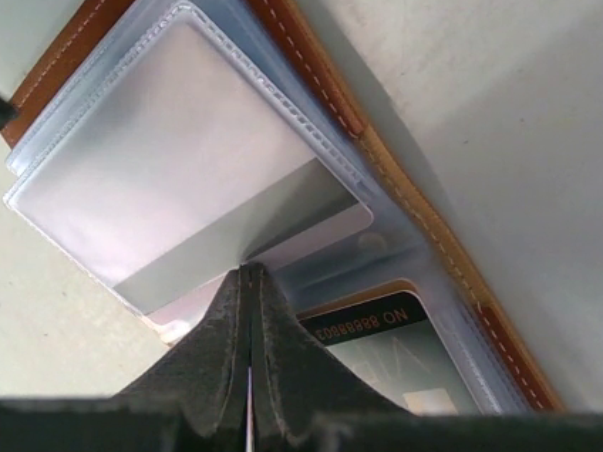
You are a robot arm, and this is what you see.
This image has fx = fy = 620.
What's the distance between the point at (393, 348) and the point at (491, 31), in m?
0.064 meters.
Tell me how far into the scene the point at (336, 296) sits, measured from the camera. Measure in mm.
134 millimeters.
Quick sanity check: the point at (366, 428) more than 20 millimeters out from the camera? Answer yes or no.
Yes.
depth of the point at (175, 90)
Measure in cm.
11.9 centimeters.
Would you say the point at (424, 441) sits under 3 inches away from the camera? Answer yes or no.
Yes.
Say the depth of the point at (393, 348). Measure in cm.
12.9 centimeters.
